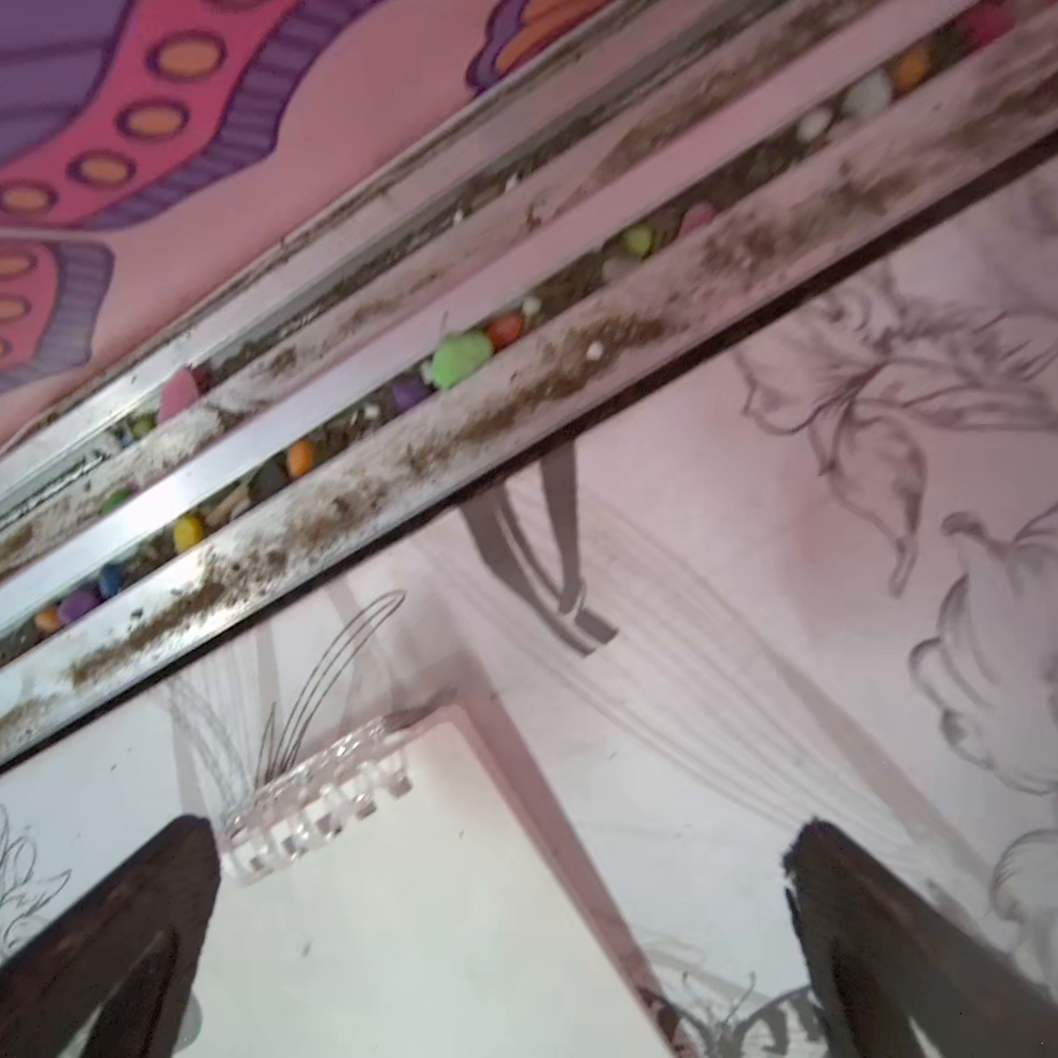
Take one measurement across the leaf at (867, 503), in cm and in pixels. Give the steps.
Real size ≈ 1.6 cm
Edges: (839, 500), (920, 511)
Size in the image = √((920 − 839)² + (511 − 500)²) = 82 px
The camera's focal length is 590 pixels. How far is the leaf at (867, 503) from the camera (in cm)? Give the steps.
Distance = focal length × real size / size in the image = 590 × 1.6 / 82 = 11.5 cm
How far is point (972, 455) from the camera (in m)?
0.117
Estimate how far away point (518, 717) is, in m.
0.131
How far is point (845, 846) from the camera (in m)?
0.083
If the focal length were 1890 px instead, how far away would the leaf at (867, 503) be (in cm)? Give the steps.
Distance = focal length × real size / size in the image = 1890 × 1.6 / 82 = 36.9 cm
